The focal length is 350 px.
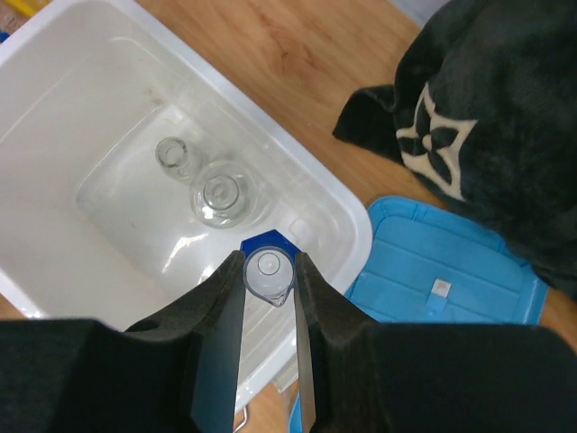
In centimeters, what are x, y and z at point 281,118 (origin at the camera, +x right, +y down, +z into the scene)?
(-0.5, -12.5, 45.7)

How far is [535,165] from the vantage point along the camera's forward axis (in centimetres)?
27.7

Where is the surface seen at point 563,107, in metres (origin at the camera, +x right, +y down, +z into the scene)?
(0.195, -0.075, 0.244)

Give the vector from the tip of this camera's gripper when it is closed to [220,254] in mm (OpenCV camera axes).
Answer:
(-75, 31, 290)

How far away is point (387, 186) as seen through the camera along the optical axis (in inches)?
17.66

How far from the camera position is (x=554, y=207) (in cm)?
27.8

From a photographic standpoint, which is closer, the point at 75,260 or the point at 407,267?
the point at 75,260

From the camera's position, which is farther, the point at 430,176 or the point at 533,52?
the point at 430,176

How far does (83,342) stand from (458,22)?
1.347ft

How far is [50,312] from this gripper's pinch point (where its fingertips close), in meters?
0.212

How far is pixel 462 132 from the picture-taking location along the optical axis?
1.076ft

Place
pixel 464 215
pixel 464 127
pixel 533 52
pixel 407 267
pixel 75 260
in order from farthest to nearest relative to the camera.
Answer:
pixel 407 267, pixel 464 215, pixel 75 260, pixel 464 127, pixel 533 52

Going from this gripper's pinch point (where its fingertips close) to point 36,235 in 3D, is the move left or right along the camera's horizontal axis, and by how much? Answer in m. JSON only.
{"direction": "left", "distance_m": 0.231}

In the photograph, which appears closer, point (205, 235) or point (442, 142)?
point (442, 142)

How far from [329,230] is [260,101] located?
8.51 inches

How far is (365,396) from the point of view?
40 millimetres

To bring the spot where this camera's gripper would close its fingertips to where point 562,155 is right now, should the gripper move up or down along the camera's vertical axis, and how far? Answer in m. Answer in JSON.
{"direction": "up", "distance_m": 0.063}

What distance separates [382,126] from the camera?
440 mm

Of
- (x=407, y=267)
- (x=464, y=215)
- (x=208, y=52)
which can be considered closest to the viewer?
(x=464, y=215)

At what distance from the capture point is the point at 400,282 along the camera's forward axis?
0.428 metres

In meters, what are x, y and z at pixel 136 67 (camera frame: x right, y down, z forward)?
(-0.157, -0.154, 0.366)

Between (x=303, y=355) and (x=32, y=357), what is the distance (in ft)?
0.250

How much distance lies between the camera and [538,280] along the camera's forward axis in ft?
1.396

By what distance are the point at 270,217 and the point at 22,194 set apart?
267 millimetres

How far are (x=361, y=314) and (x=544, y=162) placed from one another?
0.269 meters

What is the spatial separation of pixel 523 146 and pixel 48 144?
1.454 ft

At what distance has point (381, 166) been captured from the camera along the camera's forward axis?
451mm
